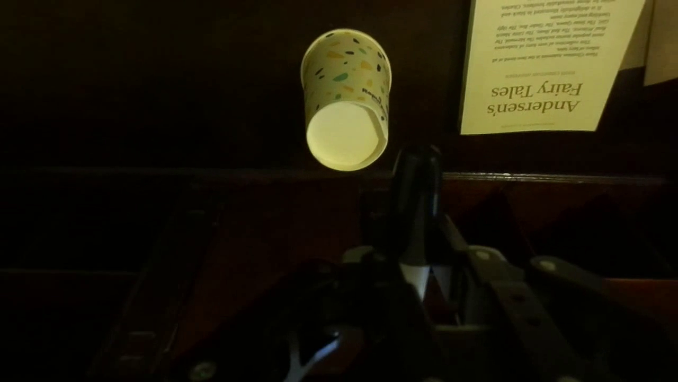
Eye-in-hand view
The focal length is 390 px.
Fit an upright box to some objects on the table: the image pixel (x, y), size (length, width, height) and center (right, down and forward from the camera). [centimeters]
- patterned paper cup: [346, 75], [7.6, 7.0, 10.7], [1.0, -8.2, 32.3] cm

